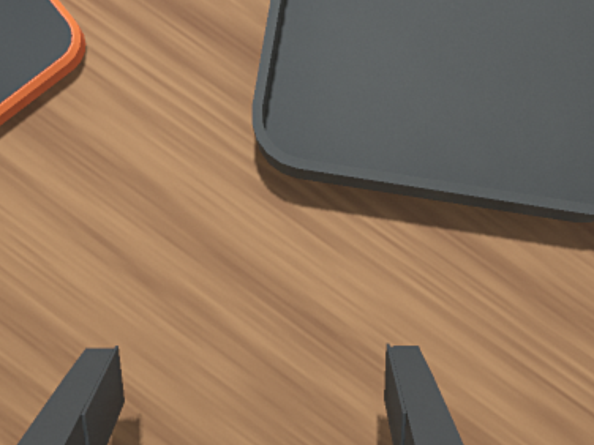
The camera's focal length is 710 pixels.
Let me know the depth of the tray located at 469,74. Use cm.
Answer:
21.5 centimetres
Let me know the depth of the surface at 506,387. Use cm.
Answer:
20.4 centimetres
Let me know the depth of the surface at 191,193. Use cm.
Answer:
21.4 centimetres
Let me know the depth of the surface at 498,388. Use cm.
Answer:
20.4 centimetres
